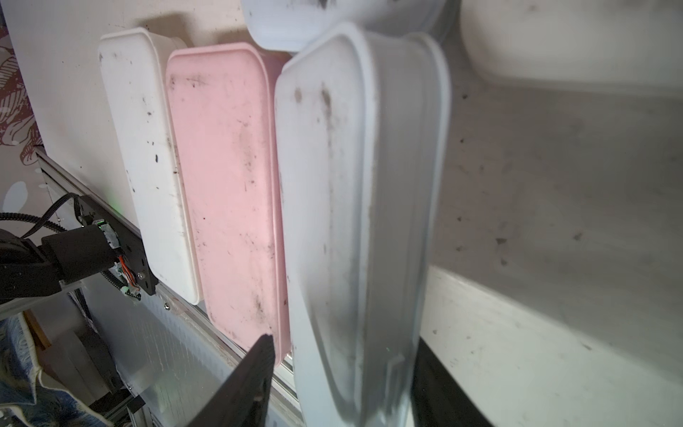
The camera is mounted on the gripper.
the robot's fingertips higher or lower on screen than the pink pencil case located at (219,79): lower
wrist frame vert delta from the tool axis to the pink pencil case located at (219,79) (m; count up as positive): 0.090
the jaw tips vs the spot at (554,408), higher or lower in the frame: higher
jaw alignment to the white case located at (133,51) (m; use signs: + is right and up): -0.135, 0.105
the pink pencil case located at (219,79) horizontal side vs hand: left
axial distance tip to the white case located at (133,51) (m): 0.118
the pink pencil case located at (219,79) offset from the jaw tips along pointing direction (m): 0.077
